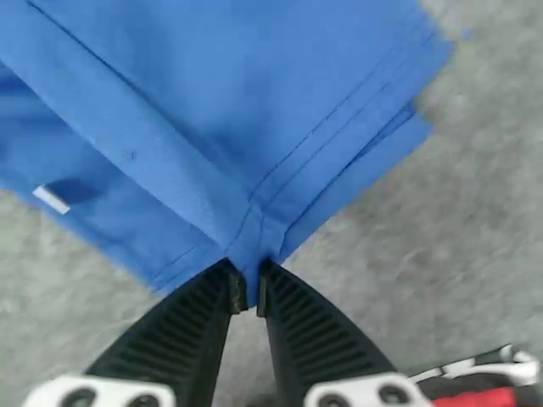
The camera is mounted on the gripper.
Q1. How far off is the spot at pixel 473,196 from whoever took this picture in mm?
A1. 197

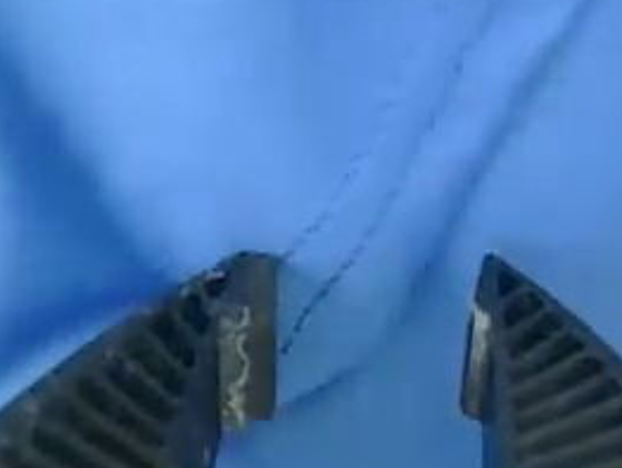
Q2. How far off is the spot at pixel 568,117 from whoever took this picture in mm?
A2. 129

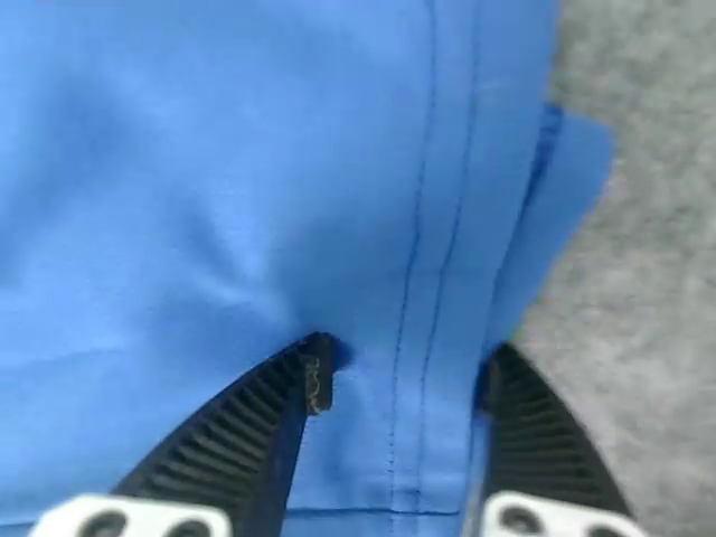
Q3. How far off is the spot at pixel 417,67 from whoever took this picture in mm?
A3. 90

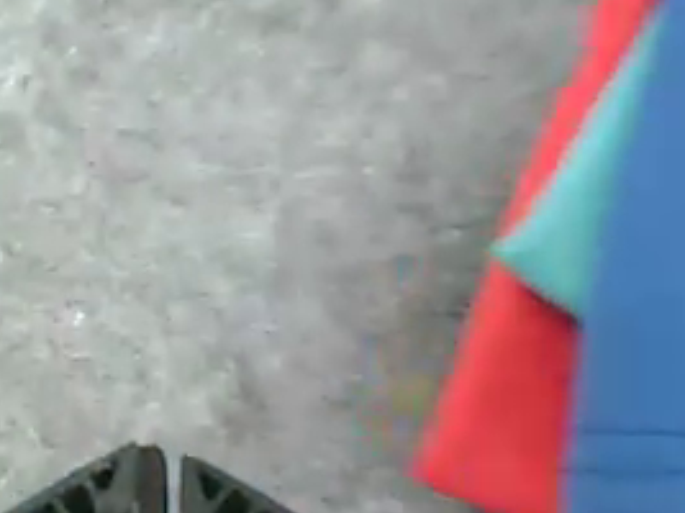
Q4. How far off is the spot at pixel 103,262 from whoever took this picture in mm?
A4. 273

